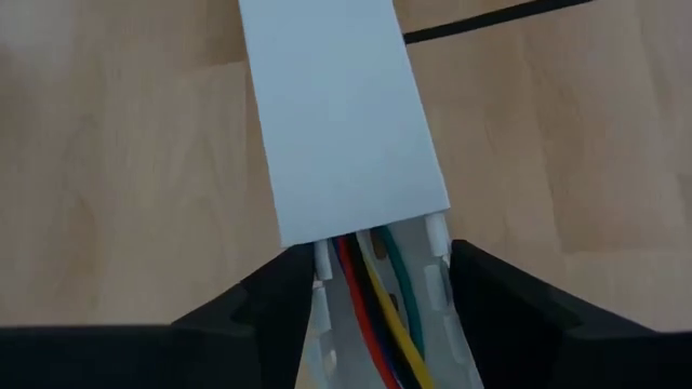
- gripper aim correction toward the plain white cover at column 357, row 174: left: 8 mm and up: 26 mm
